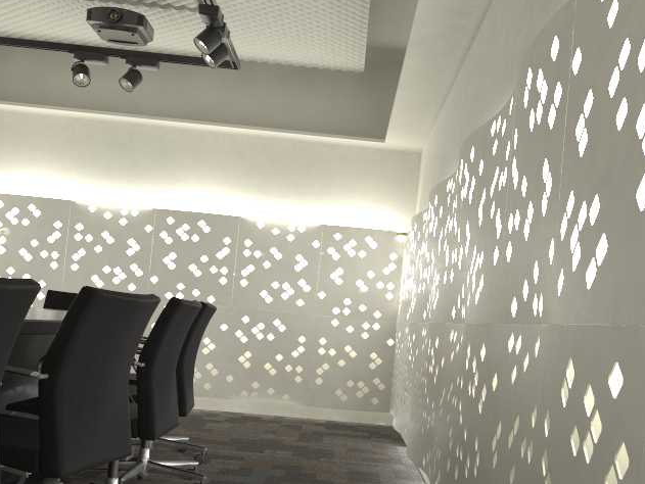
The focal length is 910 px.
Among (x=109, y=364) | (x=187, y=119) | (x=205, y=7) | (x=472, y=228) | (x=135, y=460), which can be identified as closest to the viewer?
(x=109, y=364)

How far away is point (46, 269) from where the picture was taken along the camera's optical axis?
6.56 m

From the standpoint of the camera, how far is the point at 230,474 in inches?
159

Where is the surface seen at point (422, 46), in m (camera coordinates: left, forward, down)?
(-0.46, 4.21, -0.90)

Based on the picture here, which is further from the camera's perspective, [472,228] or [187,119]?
[187,119]

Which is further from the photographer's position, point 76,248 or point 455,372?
point 76,248

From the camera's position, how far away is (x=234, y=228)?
21.5ft

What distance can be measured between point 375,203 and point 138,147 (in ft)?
5.81

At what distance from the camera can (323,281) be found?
21.3ft

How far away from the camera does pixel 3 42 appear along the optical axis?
5.14 metres

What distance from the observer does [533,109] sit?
2047 mm

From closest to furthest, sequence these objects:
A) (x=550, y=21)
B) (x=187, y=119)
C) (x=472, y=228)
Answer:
(x=550, y=21)
(x=472, y=228)
(x=187, y=119)

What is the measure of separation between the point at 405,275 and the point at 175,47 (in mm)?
2227

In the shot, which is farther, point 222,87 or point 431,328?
point 222,87

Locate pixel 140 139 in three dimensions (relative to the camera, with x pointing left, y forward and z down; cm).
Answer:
(132, 676, -74)

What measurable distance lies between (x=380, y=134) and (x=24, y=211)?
2.60m

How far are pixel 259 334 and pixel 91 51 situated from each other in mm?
2403

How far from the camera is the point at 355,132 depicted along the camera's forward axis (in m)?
6.73

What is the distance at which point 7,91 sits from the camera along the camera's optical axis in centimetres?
681

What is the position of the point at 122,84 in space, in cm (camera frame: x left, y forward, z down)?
(109, 512, -86)

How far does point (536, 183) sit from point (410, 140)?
14.3 ft

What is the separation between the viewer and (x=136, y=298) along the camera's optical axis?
2.30m

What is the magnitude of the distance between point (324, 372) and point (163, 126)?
213cm
